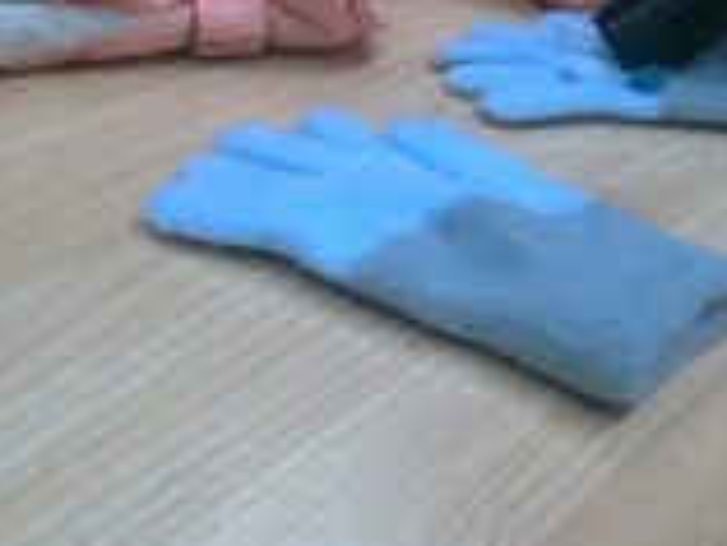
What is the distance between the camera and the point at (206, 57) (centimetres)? 32.9 cm
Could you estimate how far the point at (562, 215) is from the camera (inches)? 9.3 in
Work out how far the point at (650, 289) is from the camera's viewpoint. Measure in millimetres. 205 mm
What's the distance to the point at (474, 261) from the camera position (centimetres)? 21.6 cm
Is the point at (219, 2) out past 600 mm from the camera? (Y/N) N
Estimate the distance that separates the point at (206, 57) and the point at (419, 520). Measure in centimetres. 20.2 cm
